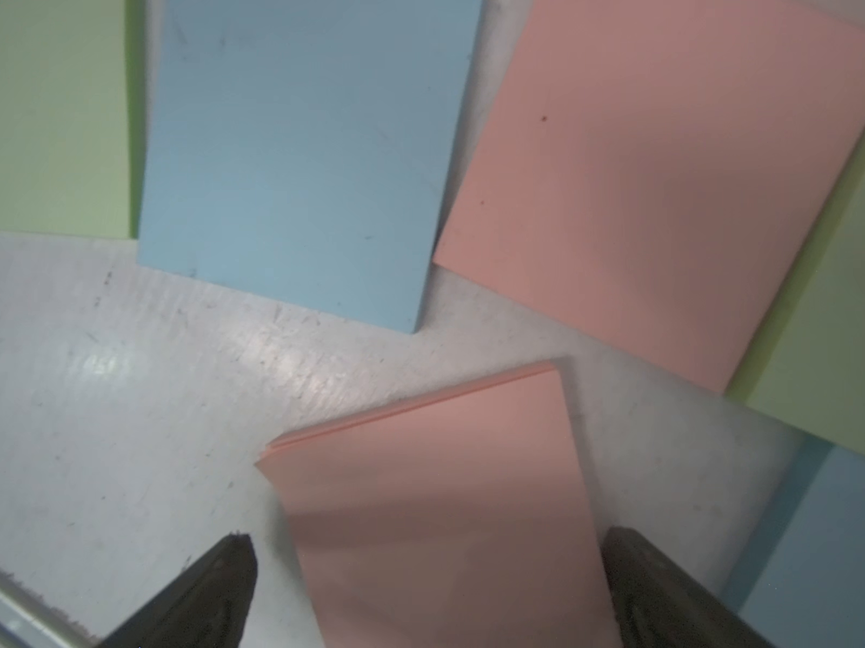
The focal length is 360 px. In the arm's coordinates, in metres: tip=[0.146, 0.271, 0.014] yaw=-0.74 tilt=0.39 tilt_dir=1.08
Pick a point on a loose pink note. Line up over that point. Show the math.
Loose pink note: at (437, 505)
Where the gripper would land: (413, 543)
Gap right in the picture: about 0.006 m
Gap up in the picture: about 0.010 m
Picture right, in the arm's axes = (cos(yaw), sin(yaw)) = (cos(-0.74), sin(-0.74)) = (0.738, -0.674)
Picture up, in the arm's axes = (-sin(yaw), cos(yaw)) = (0.674, 0.738)
Move = gap right * picture right + gap up * picture up = 0.006 * (0.738, -0.674) + 0.010 * (0.674, 0.738) = (0.011, 0.003) m
New position = tip + move = (0.146, 0.271) + (0.011, 0.003) = (0.157, 0.274) m
Distance to move = sqrt(0.011^2 + 0.003^2) = 0.011 m
Lined up already (within 0.02 m)? 0.011 < 0.02, so yes
